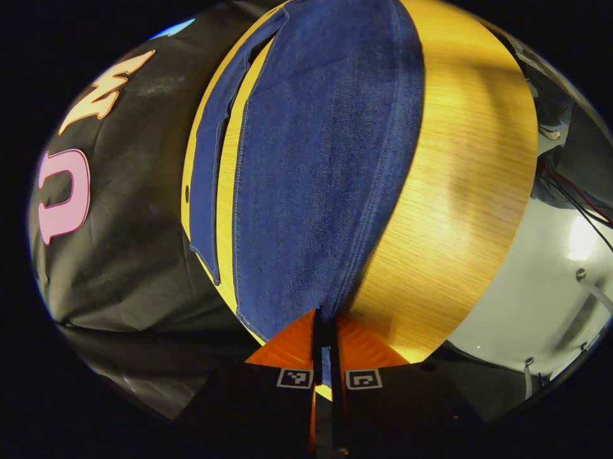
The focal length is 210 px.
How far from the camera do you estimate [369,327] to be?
0.109 meters

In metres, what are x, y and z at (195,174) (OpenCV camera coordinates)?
(-0.236, -0.131, 0.372)

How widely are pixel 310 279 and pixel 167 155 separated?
0.654 m

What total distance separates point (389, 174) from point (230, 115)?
10.72 inches

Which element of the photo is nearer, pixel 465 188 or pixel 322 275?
pixel 465 188

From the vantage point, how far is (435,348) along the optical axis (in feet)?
0.254

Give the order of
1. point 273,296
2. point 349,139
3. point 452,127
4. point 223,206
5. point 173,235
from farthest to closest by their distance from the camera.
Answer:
point 173,235 → point 223,206 → point 273,296 → point 349,139 → point 452,127

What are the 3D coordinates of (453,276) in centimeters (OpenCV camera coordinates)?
(6.5, 2.4, 7.1)

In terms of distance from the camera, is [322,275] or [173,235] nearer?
[322,275]

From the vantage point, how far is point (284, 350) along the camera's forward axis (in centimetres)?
8.3

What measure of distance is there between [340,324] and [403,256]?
0.060 metres

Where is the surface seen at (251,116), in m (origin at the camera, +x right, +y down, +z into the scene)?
(-0.061, -0.133, 0.178)

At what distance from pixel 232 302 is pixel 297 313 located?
0.634ft

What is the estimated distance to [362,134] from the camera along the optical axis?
0.092 m

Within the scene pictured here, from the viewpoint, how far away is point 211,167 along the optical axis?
0.951 feet

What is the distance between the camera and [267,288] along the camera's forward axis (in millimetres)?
189

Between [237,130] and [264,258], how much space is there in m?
0.184

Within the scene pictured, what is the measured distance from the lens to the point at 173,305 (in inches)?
26.74

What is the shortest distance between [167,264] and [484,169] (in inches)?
34.28

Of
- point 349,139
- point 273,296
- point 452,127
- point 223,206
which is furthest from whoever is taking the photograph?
point 223,206

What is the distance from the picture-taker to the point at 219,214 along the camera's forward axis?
276 mm

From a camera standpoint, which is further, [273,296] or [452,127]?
[273,296]

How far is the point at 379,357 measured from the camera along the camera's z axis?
2.84 inches
